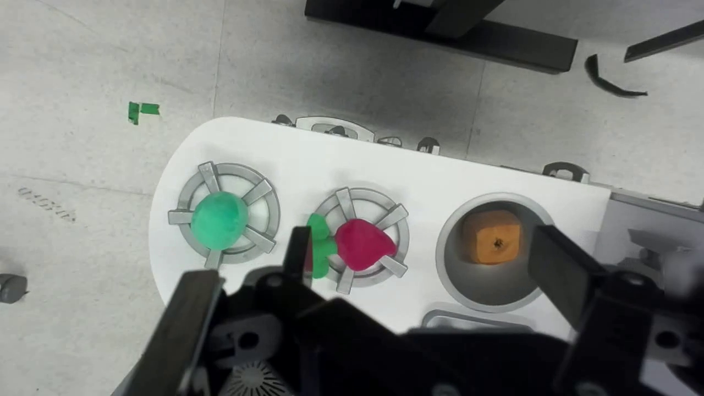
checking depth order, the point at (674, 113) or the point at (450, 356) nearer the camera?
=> the point at (450, 356)
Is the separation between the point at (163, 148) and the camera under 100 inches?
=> yes
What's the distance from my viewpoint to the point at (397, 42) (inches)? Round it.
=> 39 inches
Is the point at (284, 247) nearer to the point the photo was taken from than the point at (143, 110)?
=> yes
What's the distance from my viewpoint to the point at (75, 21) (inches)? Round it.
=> 38 inches
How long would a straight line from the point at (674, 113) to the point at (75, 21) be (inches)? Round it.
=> 59 inches
